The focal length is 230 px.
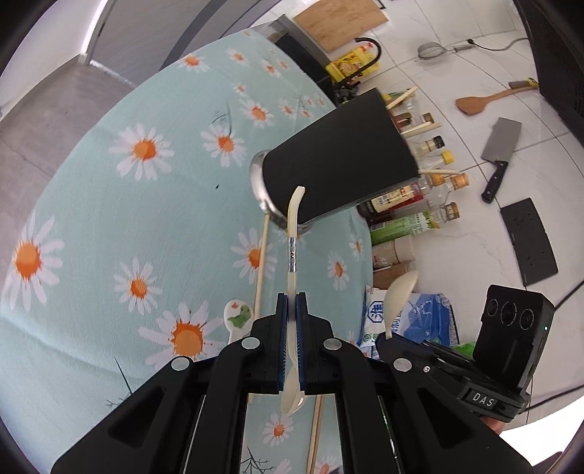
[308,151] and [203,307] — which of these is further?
[308,151]

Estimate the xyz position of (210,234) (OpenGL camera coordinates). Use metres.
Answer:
(-0.073, 0.008, -0.189)

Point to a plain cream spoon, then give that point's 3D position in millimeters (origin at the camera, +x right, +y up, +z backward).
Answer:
(292, 237), at (-1, 4, -143)

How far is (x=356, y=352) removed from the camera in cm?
7.4

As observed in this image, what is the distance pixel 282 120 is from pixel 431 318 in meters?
0.427

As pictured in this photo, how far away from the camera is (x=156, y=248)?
0.147m

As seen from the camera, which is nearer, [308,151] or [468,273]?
[308,151]

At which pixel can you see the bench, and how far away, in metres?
[109, 218], 0.121 metres

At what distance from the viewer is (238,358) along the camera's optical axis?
7.1cm

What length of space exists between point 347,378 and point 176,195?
0.595 ft

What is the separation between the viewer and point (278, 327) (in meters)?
0.093

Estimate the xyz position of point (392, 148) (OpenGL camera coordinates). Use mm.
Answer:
(84, 80, -165)

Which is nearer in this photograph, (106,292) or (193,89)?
(106,292)

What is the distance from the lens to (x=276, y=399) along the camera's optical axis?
7.26 inches

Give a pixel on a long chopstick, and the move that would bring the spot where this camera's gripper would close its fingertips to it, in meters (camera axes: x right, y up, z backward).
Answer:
[261,263], offset (-0.031, 0.016, -0.092)

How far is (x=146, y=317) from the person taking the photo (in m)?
0.127

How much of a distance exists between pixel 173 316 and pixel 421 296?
0.382 metres

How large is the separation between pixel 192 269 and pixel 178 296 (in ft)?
0.083

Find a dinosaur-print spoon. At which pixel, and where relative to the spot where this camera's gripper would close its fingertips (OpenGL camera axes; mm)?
(239, 315), offset (-46, -27, -53)

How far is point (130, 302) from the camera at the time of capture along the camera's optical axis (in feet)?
0.396

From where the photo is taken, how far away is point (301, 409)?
201mm
